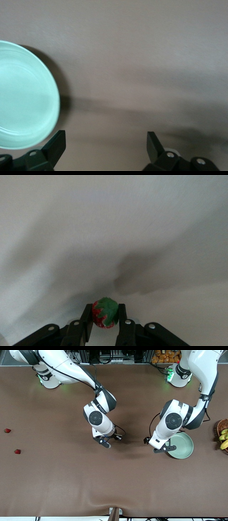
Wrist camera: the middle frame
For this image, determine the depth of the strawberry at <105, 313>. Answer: It's roughly 0.141 meters from the lens.
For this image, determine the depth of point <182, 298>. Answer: It's roughly 0.184 meters from the lens.
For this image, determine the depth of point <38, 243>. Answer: It's roughly 0.196 meters from the lens.
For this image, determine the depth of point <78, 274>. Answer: It's roughly 0.202 meters from the lens.
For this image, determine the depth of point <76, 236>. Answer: It's roughly 0.185 meters from the lens.
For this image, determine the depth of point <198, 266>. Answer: It's roughly 0.167 meters from the lens.
